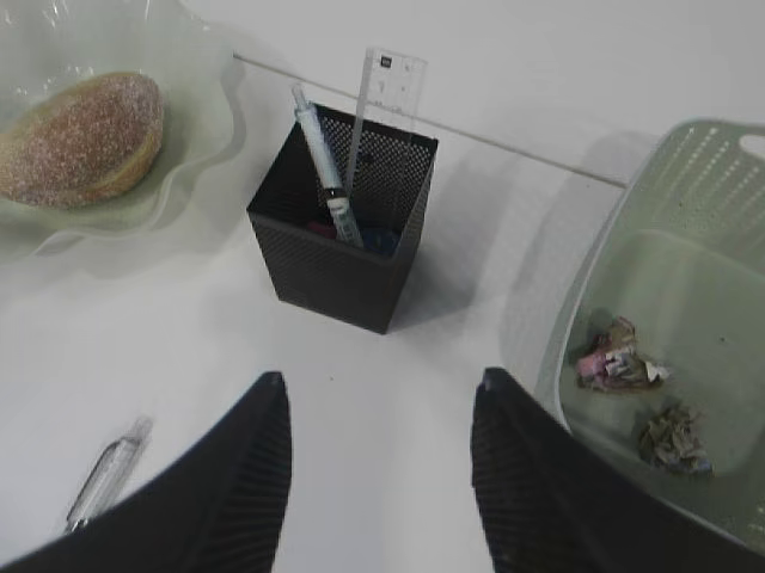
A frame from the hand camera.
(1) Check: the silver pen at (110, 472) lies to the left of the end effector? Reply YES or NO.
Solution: YES
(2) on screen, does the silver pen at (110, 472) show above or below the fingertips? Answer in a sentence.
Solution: In the shot, the silver pen at (110, 472) is below the fingertips.
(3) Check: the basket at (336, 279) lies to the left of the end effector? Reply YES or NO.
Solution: YES
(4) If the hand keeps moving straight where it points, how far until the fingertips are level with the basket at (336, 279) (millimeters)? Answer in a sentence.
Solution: The remaining forward travel before the fingers are even with the basket at (336, 279) is 171 millimeters.
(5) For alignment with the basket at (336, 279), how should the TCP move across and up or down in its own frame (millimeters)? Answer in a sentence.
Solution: In gripper coordinates, pointing the fingers straight at the basket at (336, 279) calls for a shift of 19 millimeters left and 58 millimeters down.
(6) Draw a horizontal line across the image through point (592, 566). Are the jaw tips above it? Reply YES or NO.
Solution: YES.
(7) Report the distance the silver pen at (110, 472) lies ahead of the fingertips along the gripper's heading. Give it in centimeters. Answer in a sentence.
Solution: The remaining forward travel before the fingers are even with the silver pen at (110, 472) is 14.2 centimeters.
